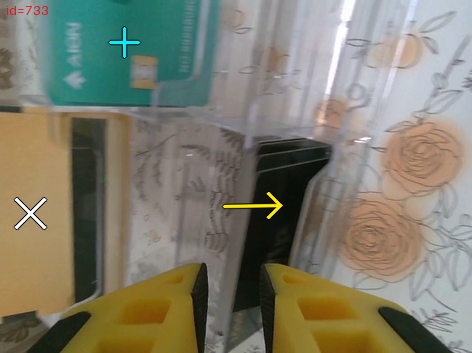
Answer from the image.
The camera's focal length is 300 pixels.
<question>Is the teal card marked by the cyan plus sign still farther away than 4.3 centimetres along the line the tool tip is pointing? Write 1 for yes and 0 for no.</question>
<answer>0</answer>
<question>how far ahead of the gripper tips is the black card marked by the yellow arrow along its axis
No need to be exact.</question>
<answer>roughly 3 centimetres</answer>
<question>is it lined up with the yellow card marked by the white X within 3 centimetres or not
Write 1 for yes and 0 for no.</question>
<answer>0</answer>
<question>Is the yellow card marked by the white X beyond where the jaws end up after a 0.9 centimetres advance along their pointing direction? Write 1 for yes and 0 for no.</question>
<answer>1</answer>
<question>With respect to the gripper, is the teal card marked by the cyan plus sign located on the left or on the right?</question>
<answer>left</answer>
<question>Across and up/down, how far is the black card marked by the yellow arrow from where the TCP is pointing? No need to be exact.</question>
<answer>right by 2 centimetres and up by 1 centimetre</answer>
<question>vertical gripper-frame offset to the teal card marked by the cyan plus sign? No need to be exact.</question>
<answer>up by 7 centimetres</answer>
